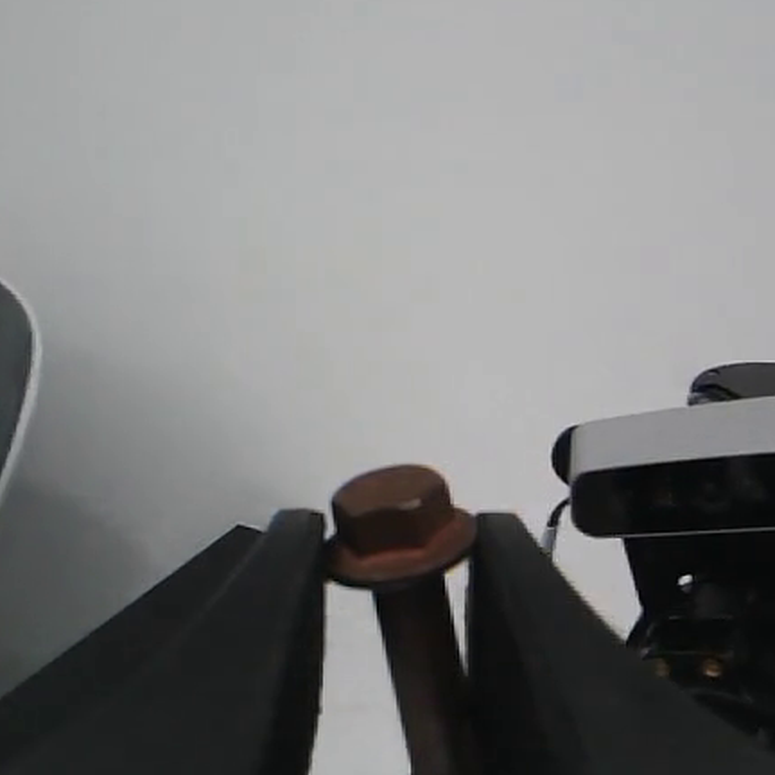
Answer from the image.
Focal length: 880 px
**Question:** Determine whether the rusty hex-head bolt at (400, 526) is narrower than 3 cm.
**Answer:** yep

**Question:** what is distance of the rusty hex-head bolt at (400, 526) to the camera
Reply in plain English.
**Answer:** Depth: 10.6 cm.

